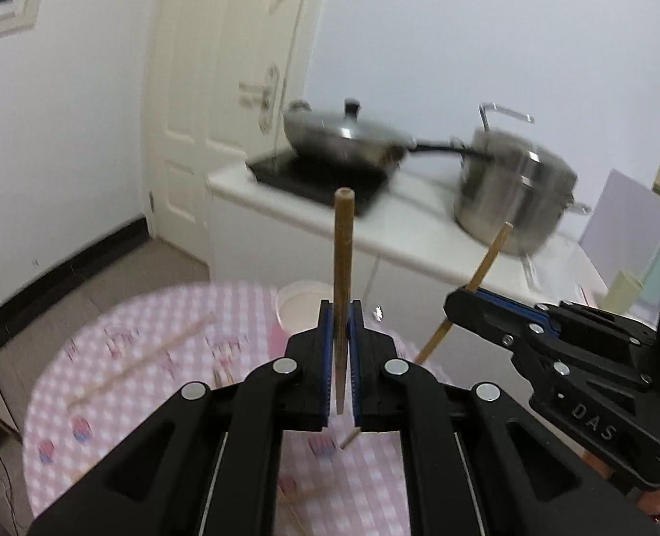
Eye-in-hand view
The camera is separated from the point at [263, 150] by 41.3 inches.
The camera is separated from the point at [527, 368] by 3.7 inches.
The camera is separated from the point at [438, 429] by 2.3 inches.
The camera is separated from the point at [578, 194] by 26.8 inches.
